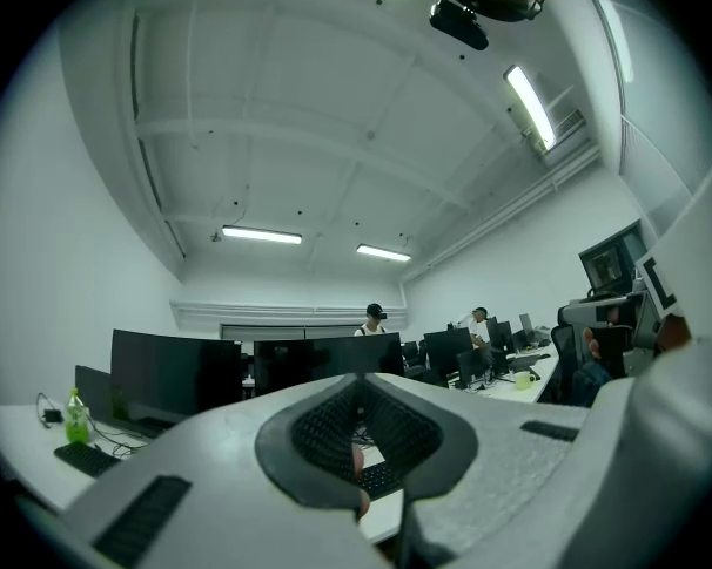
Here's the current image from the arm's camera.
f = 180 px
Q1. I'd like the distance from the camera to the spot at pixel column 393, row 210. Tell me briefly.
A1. From the lens, the spot at pixel column 393, row 210 is about 322.4 centimetres away.

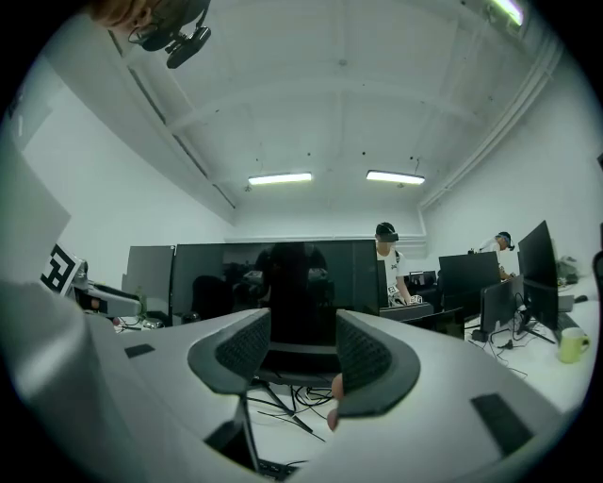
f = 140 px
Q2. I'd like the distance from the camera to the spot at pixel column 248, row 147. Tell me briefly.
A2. From the lens, the spot at pixel column 248, row 147 is about 246.4 centimetres away.

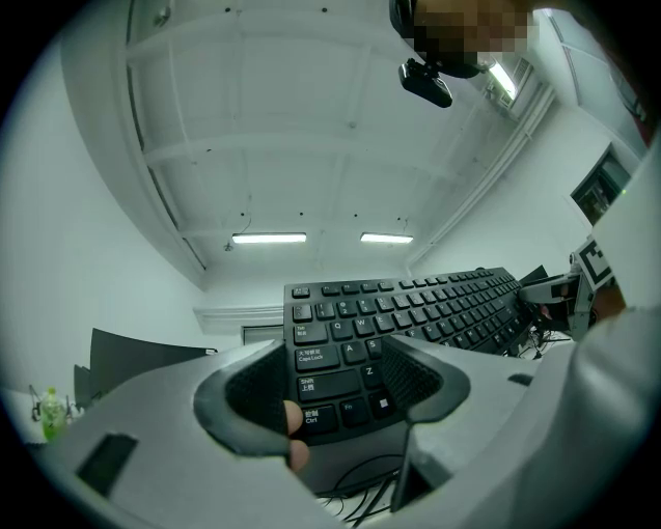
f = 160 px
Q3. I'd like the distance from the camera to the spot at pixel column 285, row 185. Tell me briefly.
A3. From the lens, the spot at pixel column 285, row 185 is about 236.8 centimetres away.

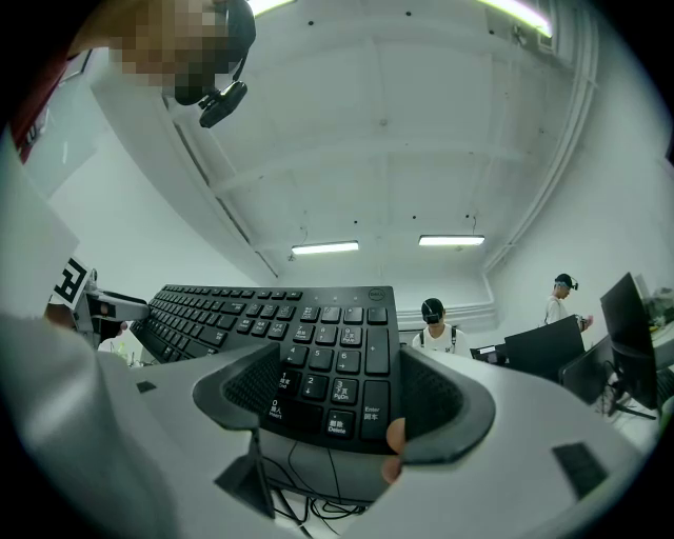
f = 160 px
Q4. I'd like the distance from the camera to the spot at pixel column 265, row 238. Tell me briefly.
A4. From the lens, the spot at pixel column 265, row 238 is about 351.4 centimetres away.

